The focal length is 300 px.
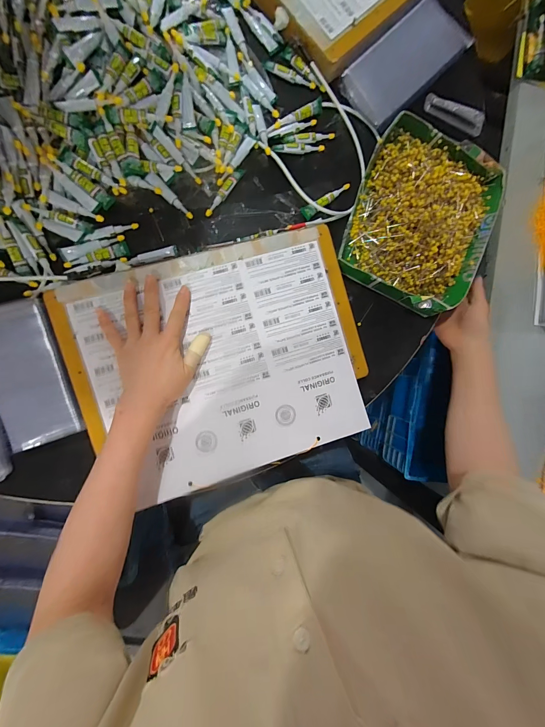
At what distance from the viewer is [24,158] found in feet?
1.240

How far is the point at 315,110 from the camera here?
0.453 metres

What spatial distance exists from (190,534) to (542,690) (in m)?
0.440

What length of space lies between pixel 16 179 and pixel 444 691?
609mm

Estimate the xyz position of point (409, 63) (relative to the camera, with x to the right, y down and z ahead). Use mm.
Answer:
(209, -458, 458)

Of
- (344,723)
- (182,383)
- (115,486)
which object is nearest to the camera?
(344,723)

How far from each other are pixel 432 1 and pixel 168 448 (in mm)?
770

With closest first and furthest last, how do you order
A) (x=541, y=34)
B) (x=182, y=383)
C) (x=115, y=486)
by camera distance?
1. (x=115, y=486)
2. (x=182, y=383)
3. (x=541, y=34)

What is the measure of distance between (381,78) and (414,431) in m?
0.651

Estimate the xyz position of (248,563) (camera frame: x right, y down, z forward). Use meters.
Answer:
(-0.019, 0.161, 0.241)

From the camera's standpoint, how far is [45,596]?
0.898ft

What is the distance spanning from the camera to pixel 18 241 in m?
0.381

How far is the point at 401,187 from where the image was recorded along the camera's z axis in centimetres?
44.1

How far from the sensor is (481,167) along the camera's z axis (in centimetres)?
47.5

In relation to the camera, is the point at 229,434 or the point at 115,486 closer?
the point at 115,486

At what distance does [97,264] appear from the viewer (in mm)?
403

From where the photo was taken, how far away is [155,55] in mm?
397

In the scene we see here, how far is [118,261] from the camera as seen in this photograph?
40.2 centimetres

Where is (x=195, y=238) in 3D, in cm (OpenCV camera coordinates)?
(-11.1, -17.9, 43.0)

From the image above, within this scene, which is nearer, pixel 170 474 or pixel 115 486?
pixel 115 486

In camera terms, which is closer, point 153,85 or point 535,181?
point 153,85

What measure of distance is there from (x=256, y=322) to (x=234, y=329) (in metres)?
0.032

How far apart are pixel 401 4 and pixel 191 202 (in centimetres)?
43.2
